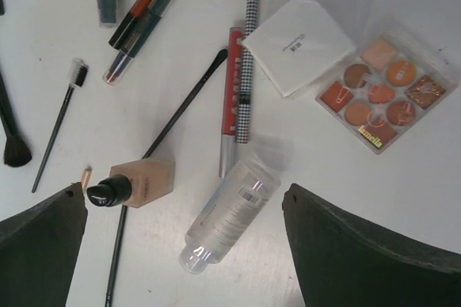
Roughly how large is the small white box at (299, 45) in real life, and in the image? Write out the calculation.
Actual size: about 5.4 cm
Edge pixels: (276, 13), (321, 75)
Size in pixels = sqrt((321 - 276)^2 + (75 - 13)^2) = 77 px
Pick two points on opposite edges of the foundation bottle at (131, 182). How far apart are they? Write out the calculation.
Actual size: about 3.9 cm
Edge pixels: (127, 163), (137, 207)
Size in pixels = sqrt((137 - 127)^2 + (207 - 163)^2) = 45 px
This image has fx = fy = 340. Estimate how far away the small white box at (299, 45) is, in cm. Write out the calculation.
Depth = focal length * actual size / size in pixels = 340 * 5.4 / 77 = 23.8 cm
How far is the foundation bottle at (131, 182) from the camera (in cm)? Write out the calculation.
Depth = focal length * actual size / size in pixels = 340 * 3.9 / 45 = 29.5 cm
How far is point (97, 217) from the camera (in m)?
0.386
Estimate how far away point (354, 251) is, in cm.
8.7
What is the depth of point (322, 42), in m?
0.228
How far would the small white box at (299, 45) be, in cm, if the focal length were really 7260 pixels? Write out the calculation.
Depth = focal length * actual size / size in pixels = 7260 * 5.4 / 77 = 509.1 cm
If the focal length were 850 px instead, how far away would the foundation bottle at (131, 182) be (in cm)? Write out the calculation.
Depth = focal length * actual size / size in pixels = 850 * 3.9 / 45 = 73.7 cm
